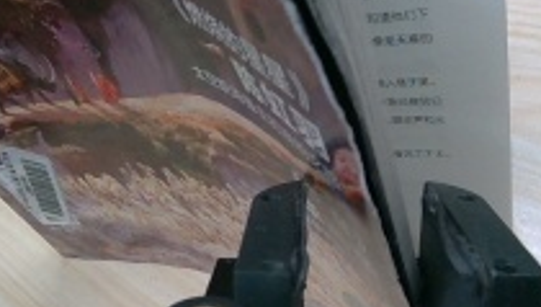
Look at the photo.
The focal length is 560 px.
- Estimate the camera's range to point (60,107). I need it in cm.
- Approx. 15.9 cm.
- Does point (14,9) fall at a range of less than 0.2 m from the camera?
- Yes.
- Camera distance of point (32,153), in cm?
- Approx. 18.6 cm.
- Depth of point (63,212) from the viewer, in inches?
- Approx. 8.5 in.
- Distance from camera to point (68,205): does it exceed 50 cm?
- No.
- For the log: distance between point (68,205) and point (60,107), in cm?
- Approx. 6.0 cm.
